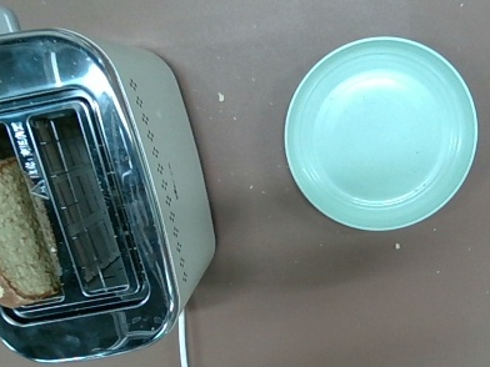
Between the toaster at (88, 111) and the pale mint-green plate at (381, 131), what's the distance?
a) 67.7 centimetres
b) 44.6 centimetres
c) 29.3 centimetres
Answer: c
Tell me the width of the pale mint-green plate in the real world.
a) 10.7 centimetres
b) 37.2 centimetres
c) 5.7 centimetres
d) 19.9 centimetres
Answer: d
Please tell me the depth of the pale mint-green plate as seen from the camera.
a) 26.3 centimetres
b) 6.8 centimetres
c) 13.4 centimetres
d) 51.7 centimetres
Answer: d
